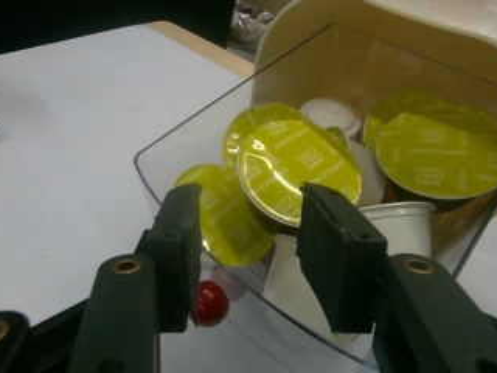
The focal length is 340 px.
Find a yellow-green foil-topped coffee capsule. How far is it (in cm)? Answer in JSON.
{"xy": [238, 237], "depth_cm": 14.8}
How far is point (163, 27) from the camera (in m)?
0.65
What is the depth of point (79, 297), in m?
0.25
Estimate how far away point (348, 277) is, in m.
0.07
